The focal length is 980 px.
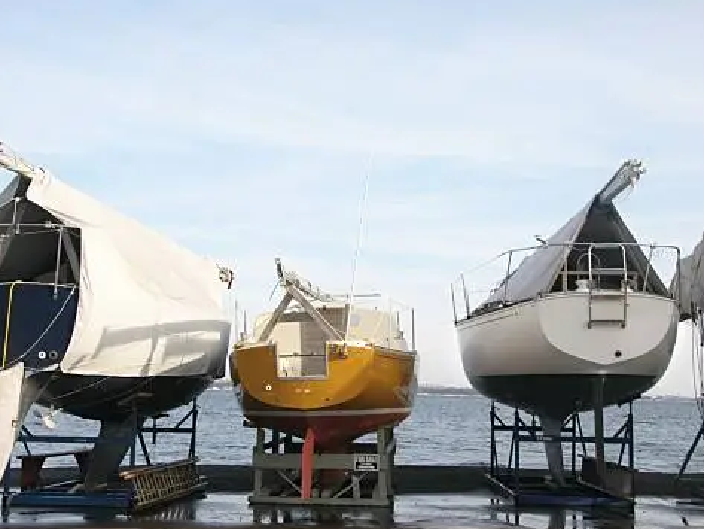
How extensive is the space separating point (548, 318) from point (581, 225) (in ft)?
8.31

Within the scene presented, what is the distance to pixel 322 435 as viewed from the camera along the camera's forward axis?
16037 mm

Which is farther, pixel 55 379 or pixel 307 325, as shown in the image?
pixel 307 325

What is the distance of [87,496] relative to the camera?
1514 cm

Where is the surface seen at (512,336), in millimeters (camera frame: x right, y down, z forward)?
(2879, 1281, 17587)

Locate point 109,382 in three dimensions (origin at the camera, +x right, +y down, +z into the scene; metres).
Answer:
(-3.79, 1.84, 15.16)

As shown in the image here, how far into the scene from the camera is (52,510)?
15.2 metres

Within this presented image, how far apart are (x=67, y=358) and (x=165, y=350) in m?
2.93

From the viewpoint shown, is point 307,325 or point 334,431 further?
point 307,325

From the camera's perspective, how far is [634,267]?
59.6 feet

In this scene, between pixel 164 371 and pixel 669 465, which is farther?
pixel 669 465

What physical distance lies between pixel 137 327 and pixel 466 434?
56.3 m

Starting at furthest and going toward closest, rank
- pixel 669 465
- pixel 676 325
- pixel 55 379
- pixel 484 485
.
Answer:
pixel 669 465, pixel 484 485, pixel 676 325, pixel 55 379

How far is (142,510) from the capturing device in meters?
15.4

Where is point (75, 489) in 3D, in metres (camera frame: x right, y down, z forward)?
(-4.68, 3.80, 16.39)

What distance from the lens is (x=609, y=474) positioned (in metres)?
17.5

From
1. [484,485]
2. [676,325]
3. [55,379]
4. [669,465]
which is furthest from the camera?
[669,465]

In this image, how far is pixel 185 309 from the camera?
56.8 feet

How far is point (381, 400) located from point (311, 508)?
2111 mm

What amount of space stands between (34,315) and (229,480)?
25.4ft

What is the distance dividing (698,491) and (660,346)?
15.3ft

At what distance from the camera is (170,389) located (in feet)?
58.9

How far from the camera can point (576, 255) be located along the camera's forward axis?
18659 millimetres
